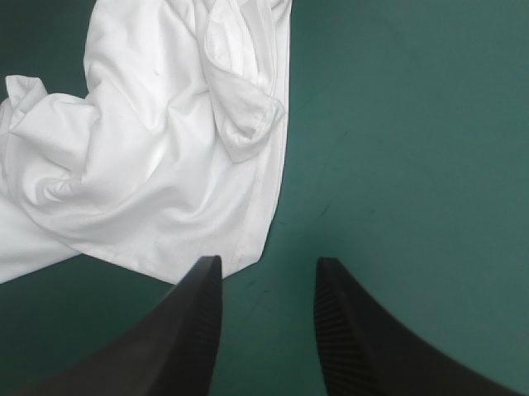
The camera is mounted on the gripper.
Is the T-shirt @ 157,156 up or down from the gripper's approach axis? Move down.
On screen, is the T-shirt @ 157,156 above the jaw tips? Yes.
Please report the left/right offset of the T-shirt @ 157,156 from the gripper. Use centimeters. Close to 9.2 cm to the left.
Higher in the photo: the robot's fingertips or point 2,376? In the photo, the robot's fingertips appear higher than point 2,376.
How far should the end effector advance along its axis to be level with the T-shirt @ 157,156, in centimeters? 22.9 cm along the approach axis.
